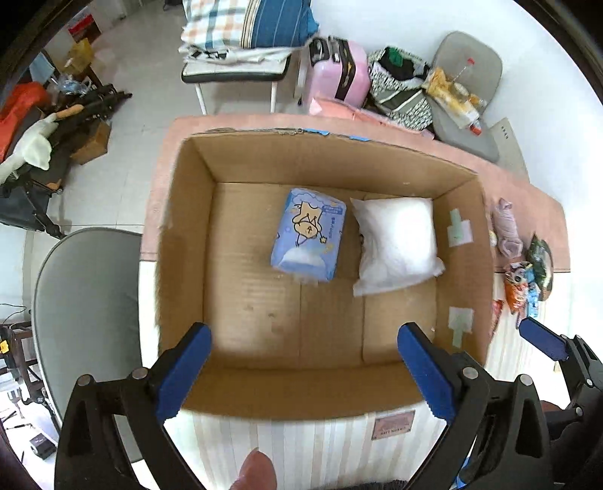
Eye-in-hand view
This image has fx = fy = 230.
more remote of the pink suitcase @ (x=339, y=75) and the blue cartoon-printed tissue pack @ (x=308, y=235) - the pink suitcase
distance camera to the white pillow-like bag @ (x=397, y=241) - 24 cm
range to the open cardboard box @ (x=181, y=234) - 20 cm
